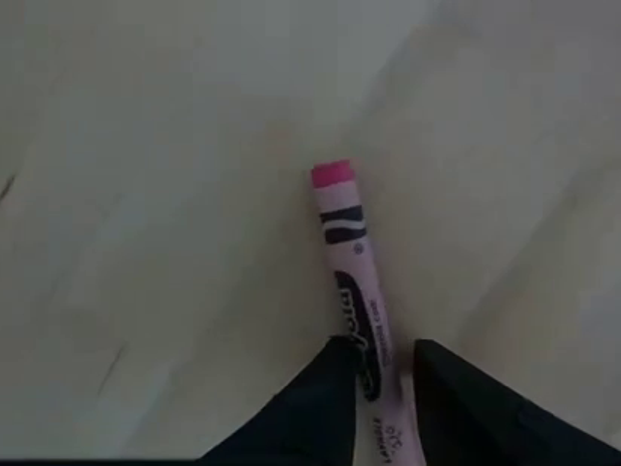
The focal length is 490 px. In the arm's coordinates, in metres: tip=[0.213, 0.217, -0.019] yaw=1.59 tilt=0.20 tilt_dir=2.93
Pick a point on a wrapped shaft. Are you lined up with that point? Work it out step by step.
Wrapped shaft: pixel (376, 353)
Spot straight below the gripper: (388, 358)
Error right in the picture ≈ -0.004 m
Error up in the picture ≈ 0.004 m
Picture right, in the arm's axes = (cos(yaw), sin(yaw)) = (cos(1.59), sin(1.59)) = (-0.019, 1.000)
Picture up, in the arm's axes = (-sin(yaw), cos(yaw)) = (-1.000, -0.019)
Move = error right × picture right + error up × picture up = -0.004 × (-0.019, 1.000) + 0.004 × (-1.000, -0.019) = (-0.004, -0.004) m
New position = tip + move = (0.213, 0.217) + (-0.004, -0.004) = (0.209, 0.213) m
Distance to move = √((-0.004)² + (-0.004)²) = 0.006 m
Lined up (within 0.02 m)? 0.006 < 0.02, so yes
